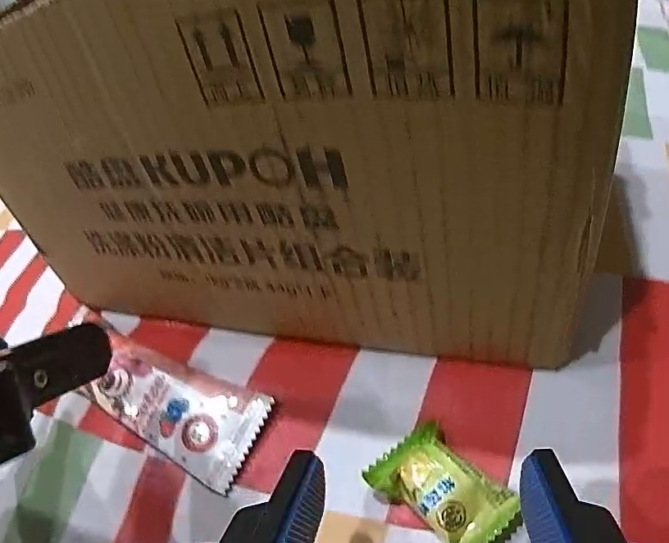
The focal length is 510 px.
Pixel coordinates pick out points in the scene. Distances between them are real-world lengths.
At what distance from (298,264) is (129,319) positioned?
0.120 metres

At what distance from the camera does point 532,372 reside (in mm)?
168

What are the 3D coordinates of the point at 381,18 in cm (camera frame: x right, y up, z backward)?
(0.7, 4.9, -8.8)

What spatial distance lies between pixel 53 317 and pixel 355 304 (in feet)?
0.622

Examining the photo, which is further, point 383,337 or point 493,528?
point 383,337

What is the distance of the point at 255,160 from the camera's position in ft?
0.420

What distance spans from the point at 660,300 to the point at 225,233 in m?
0.169

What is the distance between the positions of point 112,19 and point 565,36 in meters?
0.101

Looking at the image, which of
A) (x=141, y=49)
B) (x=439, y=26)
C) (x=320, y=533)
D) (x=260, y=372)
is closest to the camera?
(x=439, y=26)

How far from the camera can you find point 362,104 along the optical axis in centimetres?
10.5

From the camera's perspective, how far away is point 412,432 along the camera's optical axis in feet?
0.516

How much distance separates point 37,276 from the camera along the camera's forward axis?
11.29 inches

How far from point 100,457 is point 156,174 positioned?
121 mm

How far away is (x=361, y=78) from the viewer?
0.100 m

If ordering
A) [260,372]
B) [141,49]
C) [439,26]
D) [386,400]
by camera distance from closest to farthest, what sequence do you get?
[439,26]
[141,49]
[386,400]
[260,372]

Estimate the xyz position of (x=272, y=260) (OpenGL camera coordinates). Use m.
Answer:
(-0.020, 0.004, -0.161)

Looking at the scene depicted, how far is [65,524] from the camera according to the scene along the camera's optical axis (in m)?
0.169

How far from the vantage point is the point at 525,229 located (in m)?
0.118

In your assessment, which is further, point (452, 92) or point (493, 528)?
point (493, 528)

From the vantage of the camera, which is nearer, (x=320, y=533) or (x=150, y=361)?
(x=320, y=533)

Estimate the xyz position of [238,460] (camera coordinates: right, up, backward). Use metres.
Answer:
(-0.036, -0.066, -0.170)

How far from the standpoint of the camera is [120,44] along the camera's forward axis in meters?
0.110

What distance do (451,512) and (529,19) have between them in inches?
5.03
